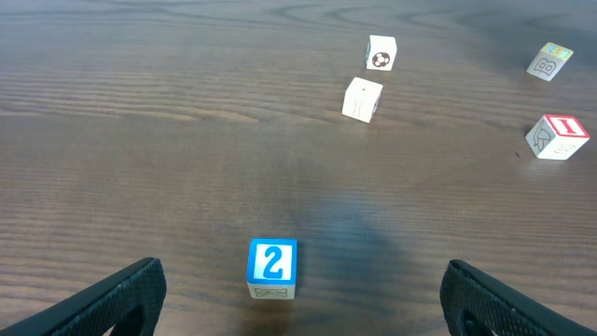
Would the block located at column 272, row 251 make it through a 0.01 metres-wide passage? -> No.
Distance between the cube located at column 546, row 65 and the block located at column 272, row 251 please -> 0.404 metres.
